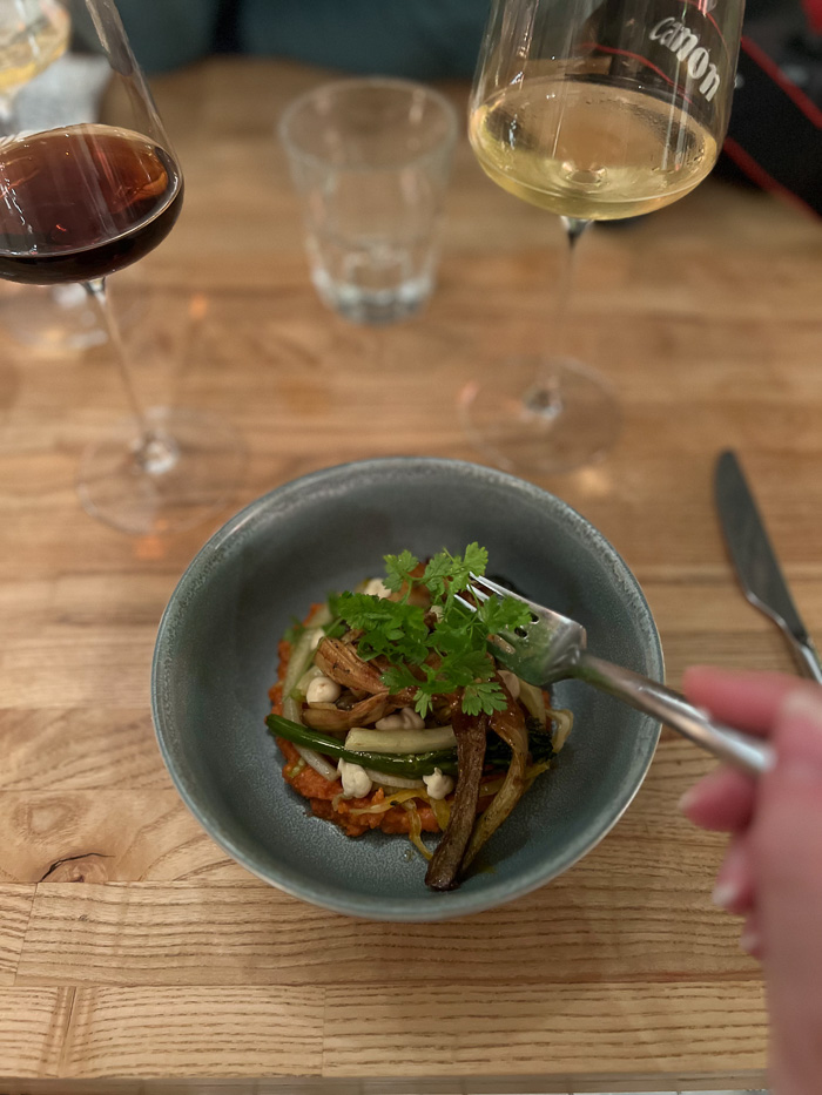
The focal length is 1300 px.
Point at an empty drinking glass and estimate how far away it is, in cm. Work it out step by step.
Location: (371, 190)
Edges: (369, 78), (376, 322)
Apparent size = √((376 − 369)² + (322 − 78)²) = 244 px
Physical size ≈ 12.2 cm
Distance from the camera = focal length × physical size / apparent size = 1300 × 12.2 / 244 = 65.0 cm
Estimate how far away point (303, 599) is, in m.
0.482
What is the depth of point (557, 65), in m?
0.433
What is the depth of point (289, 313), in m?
0.625
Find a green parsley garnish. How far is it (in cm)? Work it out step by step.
Location: (440, 642)
Edges: (344, 593), (504, 694)
Apparent size = √((504 − 344)² + (694 − 593)²) = 189 px
Physical size ≈ 6.0 cm
Distance from the camera = focal length × physical size / apparent size = 1300 × 6.0 / 189 = 41.3 cm
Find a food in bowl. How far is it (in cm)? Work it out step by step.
Location: (412, 710)
Edges: (370, 579), (464, 874)
Apparent size = √((464 − 370)² + (874 − 579)²) = 310 px
Physical size ≈ 10.0 cm
Distance from the camera = focal length × physical size / apparent size = 1300 × 10.0 / 310 = 41.9 cm
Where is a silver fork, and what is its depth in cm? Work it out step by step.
Location: (572, 658)
Edges: (457, 597), (772, 764)
Apparent size = √((772 − 457)² + (764 − 597)²) = 357 px
Physical size ≈ 10.5 cm
Distance from the camera = focal length × physical size / apparent size = 1300 × 10.5 / 357 = 38.2 cm
